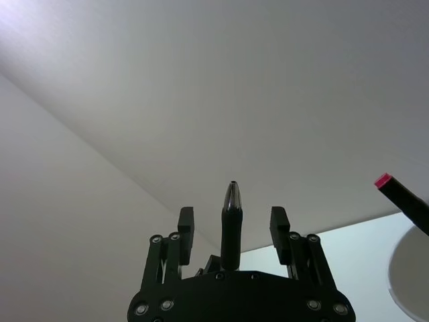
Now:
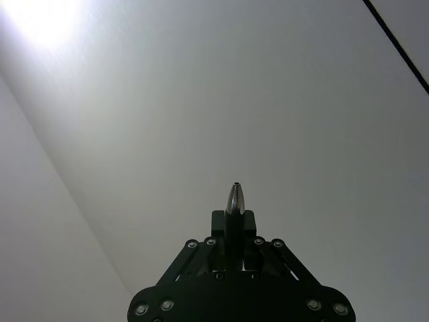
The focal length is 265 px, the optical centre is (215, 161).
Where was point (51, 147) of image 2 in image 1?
[65, 117]
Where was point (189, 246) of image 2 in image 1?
on the gripper
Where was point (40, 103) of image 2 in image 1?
[31, 74]
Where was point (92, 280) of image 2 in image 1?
[154, 225]
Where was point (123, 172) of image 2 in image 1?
[133, 108]
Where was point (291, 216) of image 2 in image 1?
[333, 63]
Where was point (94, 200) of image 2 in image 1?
[124, 153]
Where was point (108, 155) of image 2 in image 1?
[112, 96]
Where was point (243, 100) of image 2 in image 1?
out of view
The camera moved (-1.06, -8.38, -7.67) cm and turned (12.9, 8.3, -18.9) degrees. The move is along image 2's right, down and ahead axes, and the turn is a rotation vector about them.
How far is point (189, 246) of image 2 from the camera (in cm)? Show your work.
Same point in image 1: it moves with the camera, so can't triangulate
Depth ≈ 14.7 cm
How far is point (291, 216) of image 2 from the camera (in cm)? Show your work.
Same point in image 1: (333, 63)
Lens distortion: small
With the camera's turn undone = (333, 63) rotated by (-12.9, -8.3, 18.9) degrees = (300, 162)
Parallax in y = 162 - 216 = -54 px
Pixels from centre = 162 - 161 = 1 px
Depth = (focal length × move down - pixels from centre × move ahead) / parallax = (265 × (-8.38) - 1 × (-7.67)) / (-54) = (-2220.7 - (-7.67)) / (-54) = -2213.03 / (-54) = 41.0 cm
